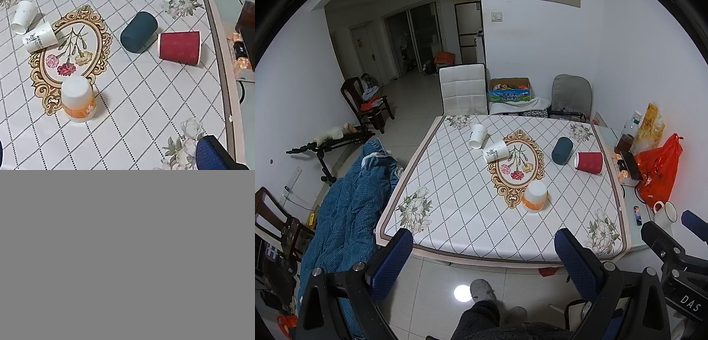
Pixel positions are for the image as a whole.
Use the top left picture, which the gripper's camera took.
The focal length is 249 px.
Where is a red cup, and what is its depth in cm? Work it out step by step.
Pixel: (179, 46)
Opposite edges: (180, 31), (180, 64)
Span in pixels = 64 − 31 = 33 px
Real span ≈ 9.1 cm
Distance = focal length × real span ÷ span in pixels = 249 × 9.1 ÷ 33 = 68.7 cm
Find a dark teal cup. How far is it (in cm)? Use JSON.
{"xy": [139, 31], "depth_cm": 71.3}
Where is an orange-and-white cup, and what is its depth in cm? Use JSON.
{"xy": [78, 97], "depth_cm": 53.0}
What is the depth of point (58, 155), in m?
0.537
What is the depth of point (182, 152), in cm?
52.6
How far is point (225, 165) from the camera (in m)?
0.084
